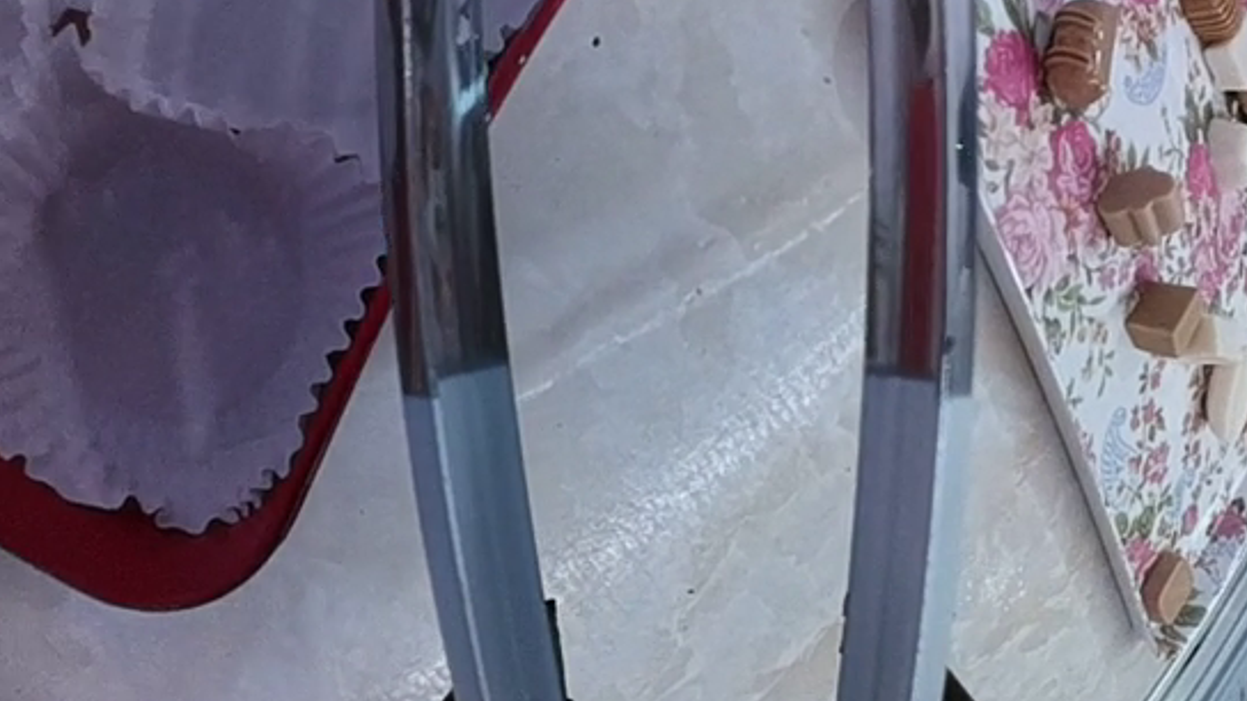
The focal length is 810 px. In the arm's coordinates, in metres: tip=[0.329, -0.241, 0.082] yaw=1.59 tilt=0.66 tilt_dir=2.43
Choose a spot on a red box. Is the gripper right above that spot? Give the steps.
Red box: pixel (118, 557)
Going straight down, the gripper lands at: (539, 490)
Offset right in the picture ≈ -0.075 m
Offset up in the picture ≈ 0.009 m (measured parallel to the ground, though from here the point appears below the landing spot)
Picture right, in the arm's axes = (cos(yaw), sin(yaw)) = (cos(1.59), sin(1.59)) = (-0.019, 1.000)
Picture up, in the arm's axes = (-sin(yaw), cos(yaw)) = (-1.000, -0.019)
Move = offset right × picture right + offset up × picture up = -0.075 × (-0.019, 1.000) + 0.009 × (-1.000, -0.019) = (-0.008, -0.075) m
Goal = tip + move = (0.329, -0.241) + (-0.008, -0.075) = (0.321, -0.316) m
Length of the move = √((-0.008)² + (-0.075)²) = 0.075 m
Lined up (within 0.02 m)? 0.075 ≥ 0.02, so no
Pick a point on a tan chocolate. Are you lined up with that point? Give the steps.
Tan chocolate: pixel (1140, 202)
Going straight down, the gripper lands at: (539, 490)
Offset right in the picture ≈ 0.180 m
Offset up in the picture ≈ 0.060 m
Picture right, in the arm's axes = (cos(yaw), sin(yaw)) = (cos(1.59), sin(1.59)) = (-0.019, 1.000)
Picture up, in the arm's axes = (-sin(yaw), cos(yaw)) = (-1.000, -0.019)
Move = offset right × picture right + offset up × picture up = 0.180 × (-0.019, 1.000) + 0.060 × (-1.000, -0.019) = (-0.063, 0.179) m
Goal = tip + move = (0.329, -0.241) + (-0.063, 0.179) = (0.266, -0.062) m
Length of the move = √((-0.063)² + 0.179²) = 0.190 m
Lined up (within 0.02 m)? 0.190 ≥ 0.02, so no
